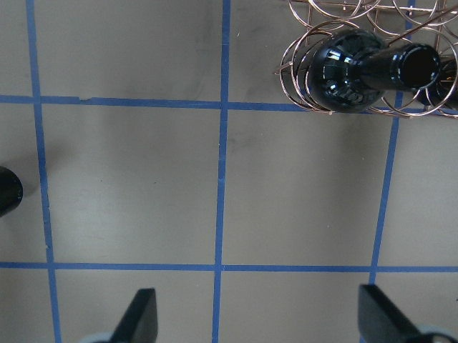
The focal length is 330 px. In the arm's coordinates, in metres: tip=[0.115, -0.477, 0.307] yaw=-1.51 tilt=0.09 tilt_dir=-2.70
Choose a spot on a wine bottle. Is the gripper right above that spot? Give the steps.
Wine bottle: at (353, 67)
Where the gripper would land: (232, 175)
Error right in the picture ~ 0.090 m
Error up in the picture ~ 0.120 m
Picture right, in the arm's axes = (cos(yaw), sin(yaw)) = (cos(-1.51), sin(-1.51)) = (0.061, -0.998)
Picture up, in the arm's axes = (-sin(yaw), cos(yaw)) = (0.998, 0.061)
Move = error right * picture right + error up * picture up = 0.090 * (0.061, -0.998) + 0.120 * (0.998, 0.061) = (0.125, -0.083) m
New position = tip + move = (0.115, -0.477) + (0.125, -0.083) = (0.240, -0.560) m
Length of the move = sqrt(0.125**2 + (-0.083)**2) = 0.150 m
Lined up (within 0.02 m)? 0.150 >= 0.02, so no
